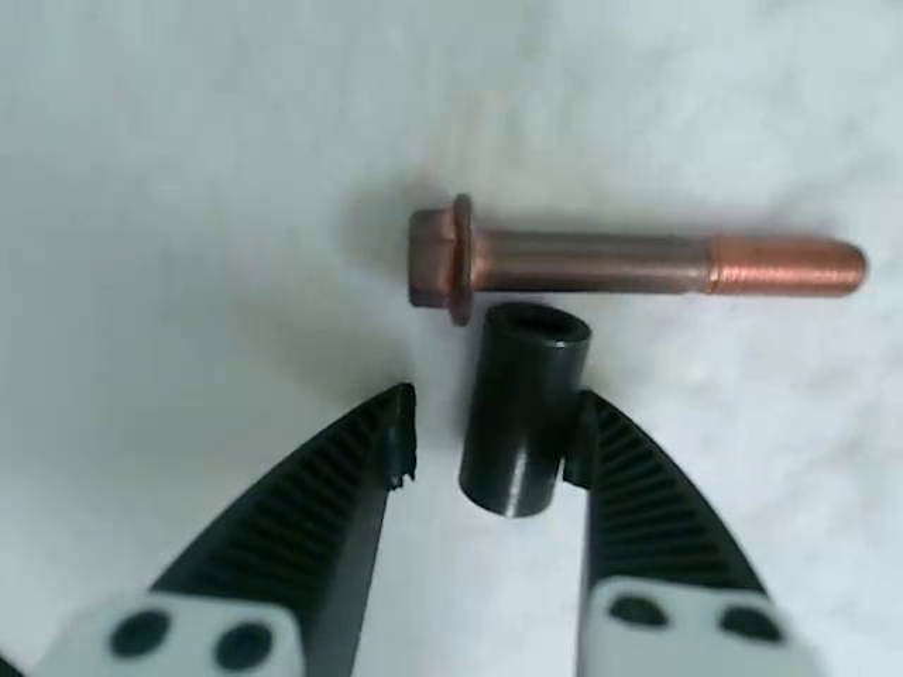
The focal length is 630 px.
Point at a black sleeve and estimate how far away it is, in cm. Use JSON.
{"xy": [525, 409], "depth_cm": 11.2}
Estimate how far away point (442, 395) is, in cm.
12.6
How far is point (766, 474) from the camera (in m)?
0.13
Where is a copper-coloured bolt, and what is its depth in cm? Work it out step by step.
Pixel: (635, 264)
Endpoints: (408, 260), (865, 260)
Span in pixels = 865 - 408 = 457 px
Real span: about 7.8 cm
Distance from the camera = focal length * real span / span in pixels = 630 * 7.8 / 457 = 10.8 cm
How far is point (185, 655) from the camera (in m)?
0.07
